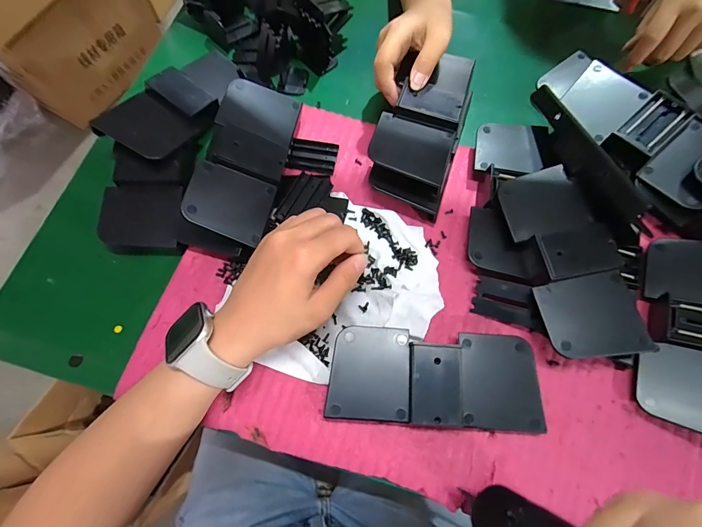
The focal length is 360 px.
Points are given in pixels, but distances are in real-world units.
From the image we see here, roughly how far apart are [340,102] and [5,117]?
159.7cm

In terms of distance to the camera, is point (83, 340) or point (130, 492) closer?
point (130, 492)

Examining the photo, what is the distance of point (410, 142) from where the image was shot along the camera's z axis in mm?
324

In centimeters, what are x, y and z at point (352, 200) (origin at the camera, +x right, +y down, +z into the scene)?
(0.2, -6.2, 35.9)

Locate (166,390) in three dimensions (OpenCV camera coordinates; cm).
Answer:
(-12.7, 8.8, 25.0)

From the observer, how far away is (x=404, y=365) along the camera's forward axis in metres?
0.286

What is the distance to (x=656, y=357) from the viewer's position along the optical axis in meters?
0.293

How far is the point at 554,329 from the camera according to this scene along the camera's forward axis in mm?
281

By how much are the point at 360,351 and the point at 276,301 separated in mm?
86

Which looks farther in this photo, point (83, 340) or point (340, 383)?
point (83, 340)

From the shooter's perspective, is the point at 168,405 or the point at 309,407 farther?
the point at 309,407

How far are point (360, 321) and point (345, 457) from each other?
0.106m

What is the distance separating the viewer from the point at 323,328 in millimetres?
313

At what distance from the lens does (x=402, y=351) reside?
0.289 meters

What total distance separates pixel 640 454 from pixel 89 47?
1698mm

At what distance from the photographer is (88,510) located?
258mm

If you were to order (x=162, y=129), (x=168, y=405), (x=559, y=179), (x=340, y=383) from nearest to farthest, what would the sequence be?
1. (x=168, y=405)
2. (x=340, y=383)
3. (x=559, y=179)
4. (x=162, y=129)

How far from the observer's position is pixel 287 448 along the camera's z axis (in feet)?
0.937

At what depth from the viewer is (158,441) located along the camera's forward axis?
0.261m

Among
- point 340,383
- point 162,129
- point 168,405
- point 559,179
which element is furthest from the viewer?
point 162,129

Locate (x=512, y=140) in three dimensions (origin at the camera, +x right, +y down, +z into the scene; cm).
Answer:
(16.1, -12.2, 36.0)

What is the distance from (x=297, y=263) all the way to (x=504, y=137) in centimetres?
25.6

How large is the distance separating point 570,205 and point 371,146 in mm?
178
